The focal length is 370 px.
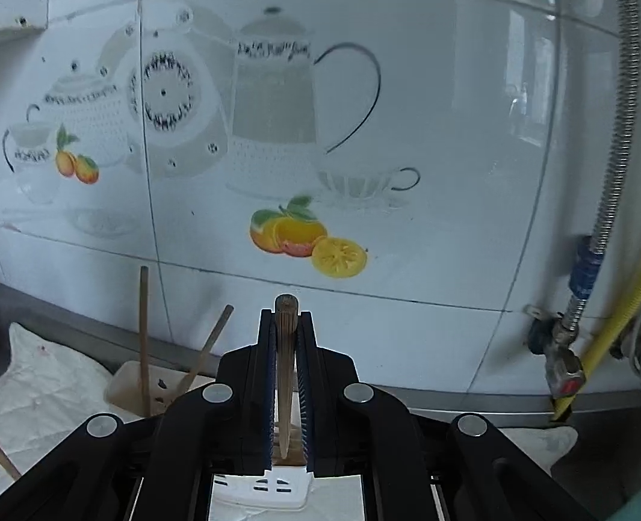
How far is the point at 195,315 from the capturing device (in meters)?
0.367

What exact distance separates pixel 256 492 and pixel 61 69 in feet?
1.501

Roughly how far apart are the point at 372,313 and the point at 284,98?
196 millimetres

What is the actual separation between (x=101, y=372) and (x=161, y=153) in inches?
11.76

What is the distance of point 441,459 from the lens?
7.4 centimetres

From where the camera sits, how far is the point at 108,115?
27.5cm

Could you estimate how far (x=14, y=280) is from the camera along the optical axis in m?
0.421

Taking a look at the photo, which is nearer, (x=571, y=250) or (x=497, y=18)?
(x=497, y=18)

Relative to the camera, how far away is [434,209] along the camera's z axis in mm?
274

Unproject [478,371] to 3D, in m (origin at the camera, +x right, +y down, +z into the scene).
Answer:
(0.163, 0.114, 0.343)

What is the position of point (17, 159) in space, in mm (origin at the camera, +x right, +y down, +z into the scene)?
(-353, -112, 314)

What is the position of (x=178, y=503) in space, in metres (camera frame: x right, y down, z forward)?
(-0.022, 0.041, 0.049)

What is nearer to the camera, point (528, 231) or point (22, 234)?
point (528, 231)

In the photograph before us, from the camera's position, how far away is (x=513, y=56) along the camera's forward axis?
0.684 feet

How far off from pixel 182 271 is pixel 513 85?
329 millimetres

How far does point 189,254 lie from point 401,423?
0.968ft

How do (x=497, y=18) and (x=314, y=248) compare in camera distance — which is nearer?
(x=497, y=18)

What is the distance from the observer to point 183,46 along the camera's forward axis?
0.239 meters

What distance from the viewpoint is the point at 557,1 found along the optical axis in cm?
17.9

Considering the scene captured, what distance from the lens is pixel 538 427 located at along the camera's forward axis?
0.332m

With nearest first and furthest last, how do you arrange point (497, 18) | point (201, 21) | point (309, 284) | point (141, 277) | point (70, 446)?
point (70, 446) → point (497, 18) → point (201, 21) → point (309, 284) → point (141, 277)

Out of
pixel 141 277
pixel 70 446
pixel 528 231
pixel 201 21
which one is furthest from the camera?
pixel 141 277

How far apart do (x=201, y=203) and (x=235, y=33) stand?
14.4cm
